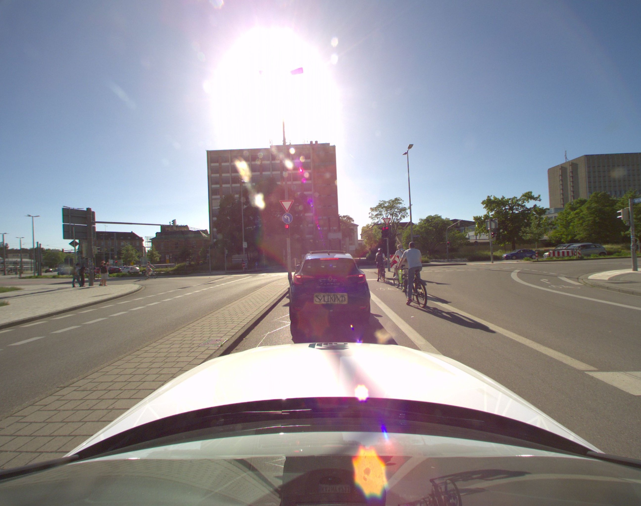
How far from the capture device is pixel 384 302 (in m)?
7.36

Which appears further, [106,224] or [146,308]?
[106,224]

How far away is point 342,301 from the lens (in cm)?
500

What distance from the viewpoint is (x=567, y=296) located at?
25.1 feet

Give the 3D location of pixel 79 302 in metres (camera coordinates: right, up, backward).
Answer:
(-9.93, -2.03, -9.70)

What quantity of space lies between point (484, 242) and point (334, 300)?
205 ft

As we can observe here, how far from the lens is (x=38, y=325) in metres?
6.42

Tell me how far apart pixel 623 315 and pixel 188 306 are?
438 inches

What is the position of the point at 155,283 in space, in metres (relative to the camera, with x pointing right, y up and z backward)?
(-12.92, -2.43, -18.28)

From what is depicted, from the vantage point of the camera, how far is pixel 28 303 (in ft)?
35.6

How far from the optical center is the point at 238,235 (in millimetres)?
49871

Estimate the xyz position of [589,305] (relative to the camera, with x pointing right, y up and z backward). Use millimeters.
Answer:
(7078, -1415, -6409)

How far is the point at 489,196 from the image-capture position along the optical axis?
45849mm

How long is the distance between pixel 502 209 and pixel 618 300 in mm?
48446

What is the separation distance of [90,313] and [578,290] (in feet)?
53.6

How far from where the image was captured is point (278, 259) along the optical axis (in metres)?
57.2

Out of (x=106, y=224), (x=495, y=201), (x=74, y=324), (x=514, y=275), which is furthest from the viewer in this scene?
(x=495, y=201)

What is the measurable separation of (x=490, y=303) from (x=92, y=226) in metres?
27.4

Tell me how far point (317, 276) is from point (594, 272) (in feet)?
50.3

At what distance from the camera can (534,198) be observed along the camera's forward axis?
141ft

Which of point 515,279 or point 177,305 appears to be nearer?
point 177,305

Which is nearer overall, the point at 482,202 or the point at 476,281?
the point at 476,281

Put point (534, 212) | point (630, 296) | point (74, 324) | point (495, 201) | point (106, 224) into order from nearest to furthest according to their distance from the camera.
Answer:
point (74, 324)
point (630, 296)
point (106, 224)
point (534, 212)
point (495, 201)
